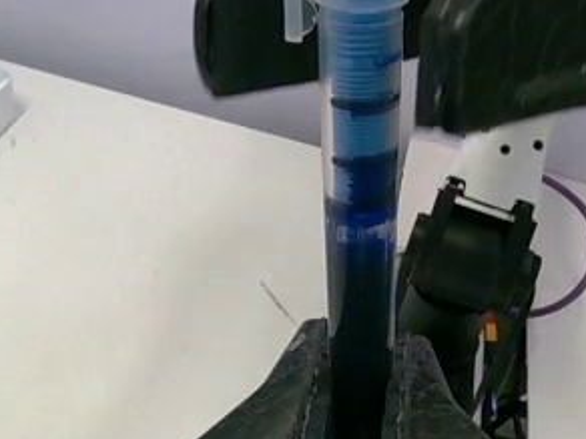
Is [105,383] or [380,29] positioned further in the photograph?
[105,383]

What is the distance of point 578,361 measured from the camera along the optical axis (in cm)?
61.5

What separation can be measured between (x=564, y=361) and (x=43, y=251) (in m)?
0.416

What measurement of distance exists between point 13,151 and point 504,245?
43.8cm

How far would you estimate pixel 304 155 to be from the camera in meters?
0.782

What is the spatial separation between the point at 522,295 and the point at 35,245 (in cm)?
36.6

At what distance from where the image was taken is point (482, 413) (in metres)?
0.556

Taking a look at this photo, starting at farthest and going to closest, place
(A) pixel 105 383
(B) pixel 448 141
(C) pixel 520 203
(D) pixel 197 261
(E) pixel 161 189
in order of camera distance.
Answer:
(B) pixel 448 141
(E) pixel 161 189
(D) pixel 197 261
(A) pixel 105 383
(C) pixel 520 203

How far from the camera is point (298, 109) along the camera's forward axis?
0.823m

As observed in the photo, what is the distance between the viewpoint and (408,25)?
139 millimetres

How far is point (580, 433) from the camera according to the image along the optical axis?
1.828ft

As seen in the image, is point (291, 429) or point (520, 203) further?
point (520, 203)

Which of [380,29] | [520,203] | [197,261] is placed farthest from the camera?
[197,261]

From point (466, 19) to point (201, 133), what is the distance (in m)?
0.708

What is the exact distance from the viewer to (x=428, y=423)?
9.4cm

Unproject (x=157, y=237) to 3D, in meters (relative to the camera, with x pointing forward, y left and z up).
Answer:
(0.655, 0.107, -0.015)

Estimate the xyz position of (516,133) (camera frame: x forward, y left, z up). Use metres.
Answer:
(0.484, -0.141, 0.054)

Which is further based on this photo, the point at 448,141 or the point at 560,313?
the point at 448,141

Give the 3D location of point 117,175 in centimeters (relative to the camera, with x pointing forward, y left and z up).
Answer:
(71.1, 14.9, 3.7)

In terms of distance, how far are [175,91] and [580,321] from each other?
47.1 centimetres

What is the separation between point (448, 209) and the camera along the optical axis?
19.52 inches

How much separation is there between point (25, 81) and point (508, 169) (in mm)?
511

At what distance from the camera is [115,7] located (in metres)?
0.811
